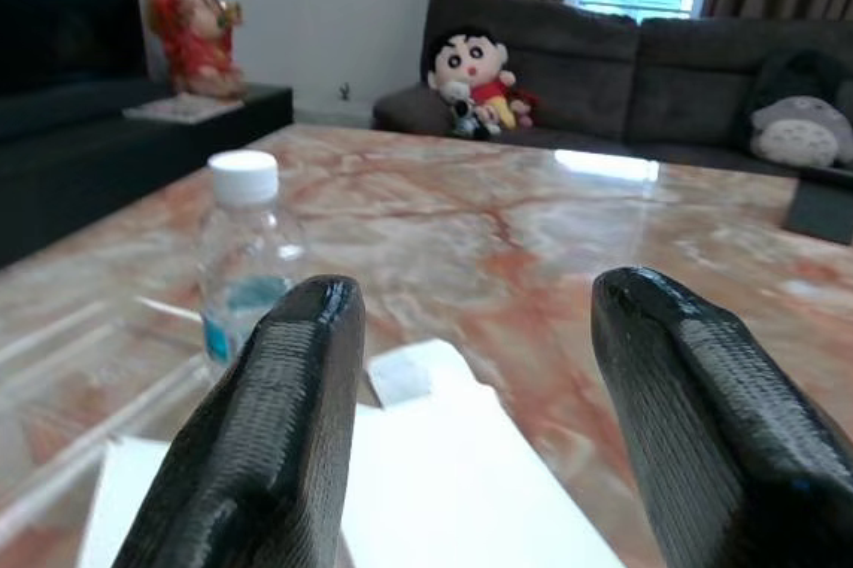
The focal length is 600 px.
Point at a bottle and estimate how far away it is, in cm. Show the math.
Pixel: (251, 242)
Endpoints: (200, 259), (303, 259)
Size in the image = 303 - 200 = 103 px
True size ≈ 4.6 cm
Distance = focal length · true size / size in the image = 600 · 4.6 / 103 = 26.8 cm
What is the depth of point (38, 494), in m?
0.259
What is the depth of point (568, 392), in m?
0.350
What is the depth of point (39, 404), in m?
0.312
